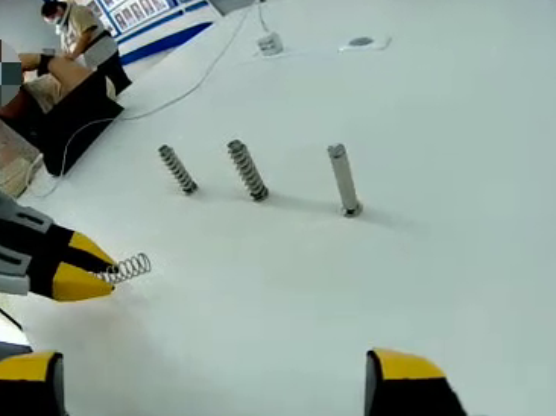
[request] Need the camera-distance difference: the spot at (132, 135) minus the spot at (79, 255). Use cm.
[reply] The offset in depth of the spot at (132, 135) relative to the spot at (79, 255) is 28.9 cm.
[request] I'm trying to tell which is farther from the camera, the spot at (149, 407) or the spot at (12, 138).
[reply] Between the spot at (149, 407) and the spot at (12, 138), the object deeper in the scene is the spot at (12, 138).
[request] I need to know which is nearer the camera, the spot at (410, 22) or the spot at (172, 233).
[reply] From the camera's viewpoint, the closer of the spot at (410, 22) and the spot at (172, 233) is the spot at (172, 233).
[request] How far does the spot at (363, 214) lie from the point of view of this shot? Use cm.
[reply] The distance between the lens and the spot at (363, 214) is 22.9 cm.
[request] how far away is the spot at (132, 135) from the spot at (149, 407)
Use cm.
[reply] Measured in 3D, the distance from the spot at (149, 407) to the spot at (132, 135) is 45.8 cm.
